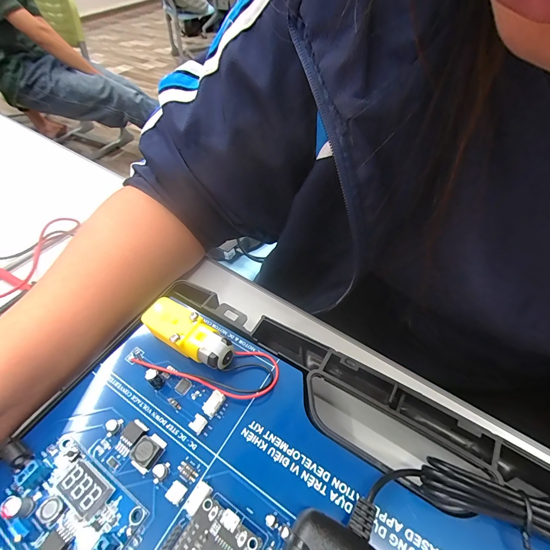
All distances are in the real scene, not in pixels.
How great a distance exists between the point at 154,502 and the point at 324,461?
0.088 m

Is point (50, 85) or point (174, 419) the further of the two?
point (50, 85)

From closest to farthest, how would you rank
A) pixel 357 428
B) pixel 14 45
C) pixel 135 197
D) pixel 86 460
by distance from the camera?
pixel 86 460 < pixel 357 428 < pixel 135 197 < pixel 14 45

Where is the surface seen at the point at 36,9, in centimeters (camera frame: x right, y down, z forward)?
(-89.7, -99.8, 112.1)

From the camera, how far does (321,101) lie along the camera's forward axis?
0.518 feet

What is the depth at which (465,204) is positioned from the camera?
0.175 m

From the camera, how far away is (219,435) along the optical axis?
0.168 meters

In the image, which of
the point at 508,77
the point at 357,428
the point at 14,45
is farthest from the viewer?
the point at 14,45

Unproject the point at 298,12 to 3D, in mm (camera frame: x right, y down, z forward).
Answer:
(12, -130, 148)

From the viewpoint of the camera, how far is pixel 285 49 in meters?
0.164

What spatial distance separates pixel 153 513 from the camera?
14.6 centimetres

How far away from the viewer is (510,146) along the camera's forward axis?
0.151 meters

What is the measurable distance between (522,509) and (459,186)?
15.8cm

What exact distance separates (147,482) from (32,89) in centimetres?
160.4

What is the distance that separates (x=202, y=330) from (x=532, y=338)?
0.234m

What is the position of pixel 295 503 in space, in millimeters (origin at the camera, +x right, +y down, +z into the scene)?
(10, 113, 147)

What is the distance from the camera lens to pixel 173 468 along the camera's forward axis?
0.158 metres

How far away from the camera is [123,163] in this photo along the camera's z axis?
1650 millimetres

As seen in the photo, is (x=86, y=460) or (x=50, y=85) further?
(x=50, y=85)

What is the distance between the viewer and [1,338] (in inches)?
6.47

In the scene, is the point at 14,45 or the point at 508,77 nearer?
the point at 508,77

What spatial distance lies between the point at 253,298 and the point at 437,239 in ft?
0.509

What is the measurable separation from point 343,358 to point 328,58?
16.8 cm
